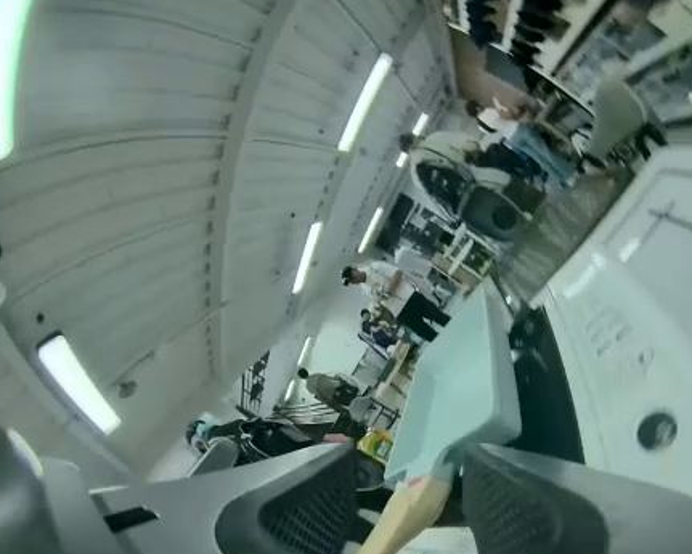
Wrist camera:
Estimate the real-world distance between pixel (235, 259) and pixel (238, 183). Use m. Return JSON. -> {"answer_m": 1.14}
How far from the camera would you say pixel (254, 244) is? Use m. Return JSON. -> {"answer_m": 3.30}
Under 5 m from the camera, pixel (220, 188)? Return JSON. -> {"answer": true}
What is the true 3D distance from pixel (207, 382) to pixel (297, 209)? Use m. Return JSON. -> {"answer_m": 3.09}
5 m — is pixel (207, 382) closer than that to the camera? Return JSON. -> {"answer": true}
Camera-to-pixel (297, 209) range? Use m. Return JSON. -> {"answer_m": 3.76}
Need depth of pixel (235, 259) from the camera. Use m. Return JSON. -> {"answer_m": 3.08}
